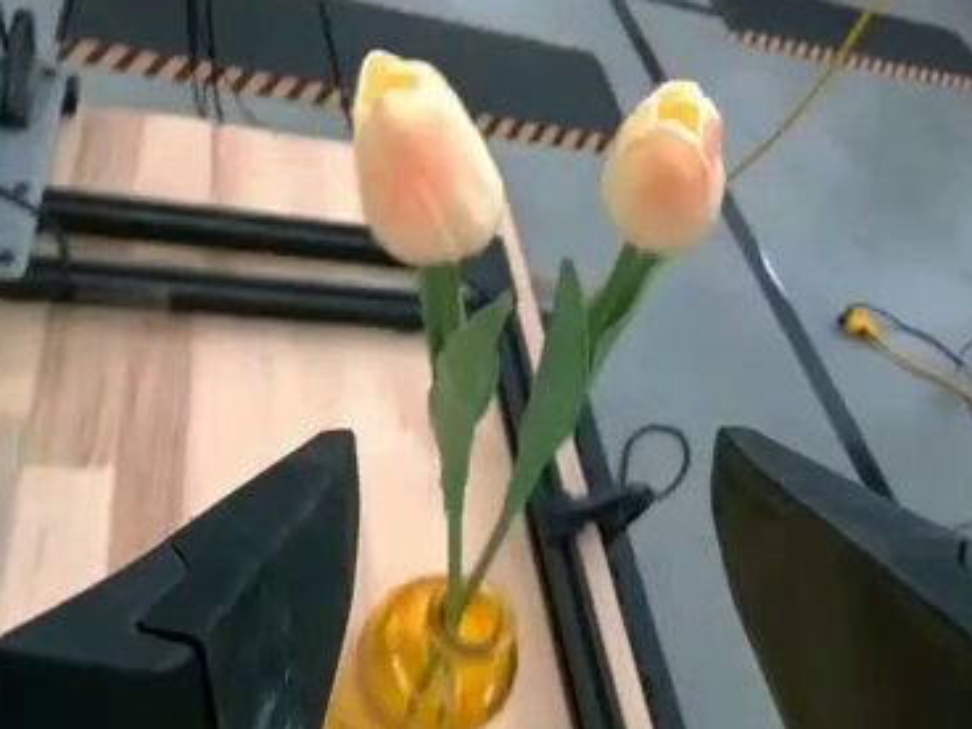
<question>Imagine walking toward the camera from a point far beyond both objects along its line of sight. Which would you reach second, the yellow vase or the peach bud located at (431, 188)?</question>
<answer>the peach bud</answer>
<question>A horizontal line sweeps down the photo from the top edge. Which of the peach bud or the yellow vase does it touch first?</question>
<answer>the peach bud</answer>
<question>If you moved straight from the lens to each object at the same pace, which trip, to the peach bud or the yellow vase, would be quicker?</question>
<answer>the peach bud</answer>
